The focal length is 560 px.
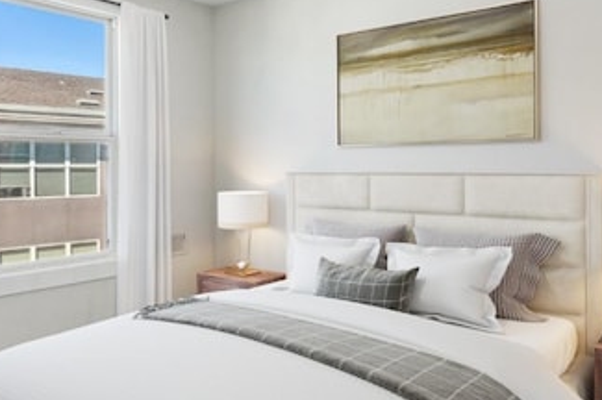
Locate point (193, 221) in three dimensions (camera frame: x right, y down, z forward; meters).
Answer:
(-0.85, 0.16, 4.53)

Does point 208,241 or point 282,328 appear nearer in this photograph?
point 282,328

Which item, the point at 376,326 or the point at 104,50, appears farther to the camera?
the point at 104,50

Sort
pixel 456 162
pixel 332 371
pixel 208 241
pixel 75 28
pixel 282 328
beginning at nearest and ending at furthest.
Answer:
pixel 332 371 → pixel 282 328 → pixel 456 162 → pixel 75 28 → pixel 208 241

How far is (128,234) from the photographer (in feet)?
13.0

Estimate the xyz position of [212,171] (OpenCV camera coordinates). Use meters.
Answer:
(-0.73, -0.25, 4.67)

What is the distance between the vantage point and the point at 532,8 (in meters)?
2.92

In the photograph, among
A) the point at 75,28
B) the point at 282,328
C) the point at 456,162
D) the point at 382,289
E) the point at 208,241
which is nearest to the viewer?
the point at 282,328

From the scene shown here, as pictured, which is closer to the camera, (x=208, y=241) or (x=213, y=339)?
(x=213, y=339)

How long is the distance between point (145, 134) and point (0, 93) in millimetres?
925

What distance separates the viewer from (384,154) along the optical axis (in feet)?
11.8

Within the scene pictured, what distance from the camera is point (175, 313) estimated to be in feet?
8.37

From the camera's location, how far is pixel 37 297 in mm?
3658

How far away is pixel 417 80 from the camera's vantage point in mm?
3385

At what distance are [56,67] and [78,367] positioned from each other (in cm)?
248

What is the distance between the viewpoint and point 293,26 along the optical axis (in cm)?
403

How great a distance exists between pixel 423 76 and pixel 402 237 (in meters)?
0.99

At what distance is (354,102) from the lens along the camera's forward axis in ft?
12.1

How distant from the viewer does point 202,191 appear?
4590mm

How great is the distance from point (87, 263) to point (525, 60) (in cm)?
308

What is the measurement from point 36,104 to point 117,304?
1.45 m

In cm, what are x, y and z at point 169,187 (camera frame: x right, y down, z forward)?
(-97, -10, 418)

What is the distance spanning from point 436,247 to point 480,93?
934 millimetres
